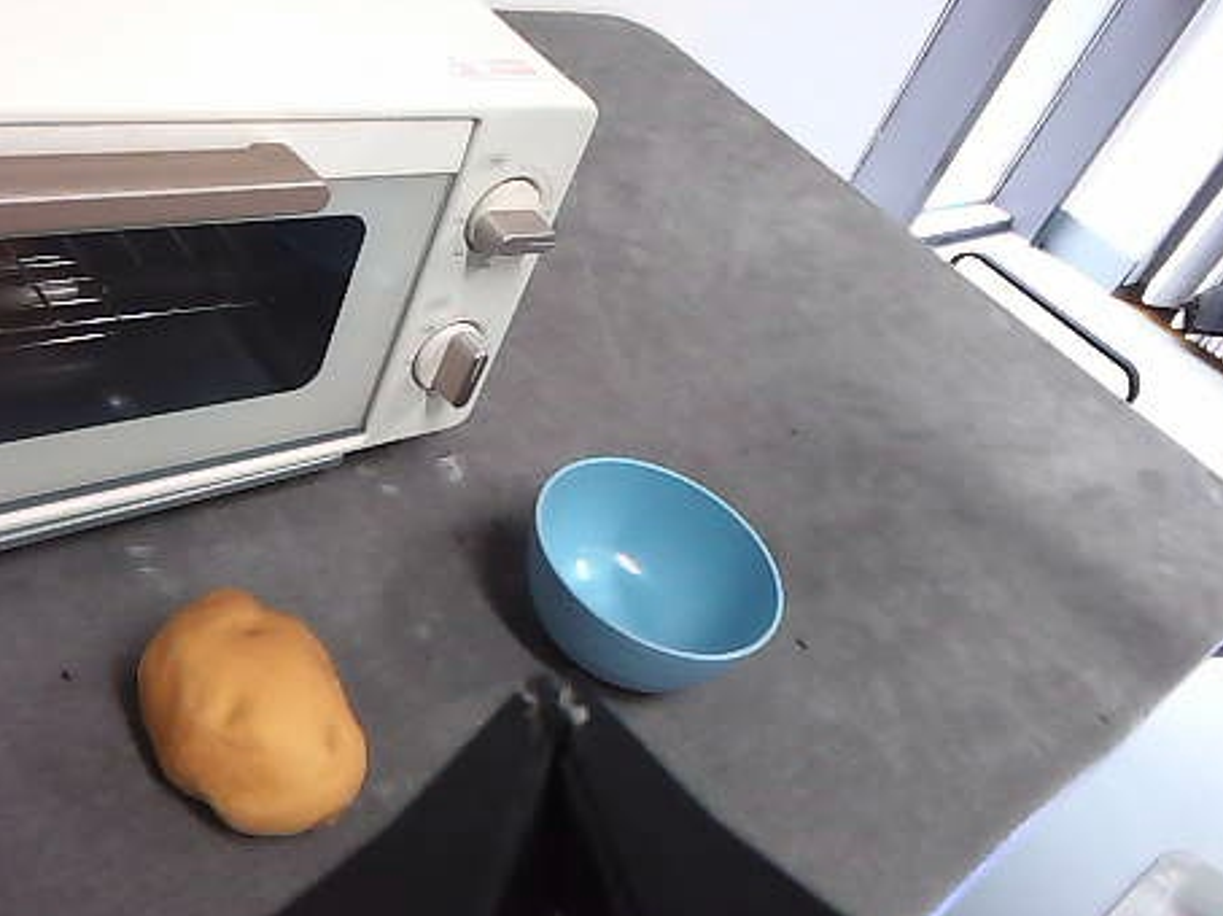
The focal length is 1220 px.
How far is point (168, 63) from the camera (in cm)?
38.6
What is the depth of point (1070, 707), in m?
0.66
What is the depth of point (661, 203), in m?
0.94
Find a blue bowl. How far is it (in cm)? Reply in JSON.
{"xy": [655, 585], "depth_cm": 58.9}
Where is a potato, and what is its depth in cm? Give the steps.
Location: (243, 701)
Endpoints: (196, 602), (298, 831)
Apparent size = sqrt((298 - 196)^2 + (831 - 602)^2) = 251 px
Real size: about 8.6 cm
Distance from the camera = focal length * real size / apparent size = 1220 * 8.6 / 251 = 41.8 cm
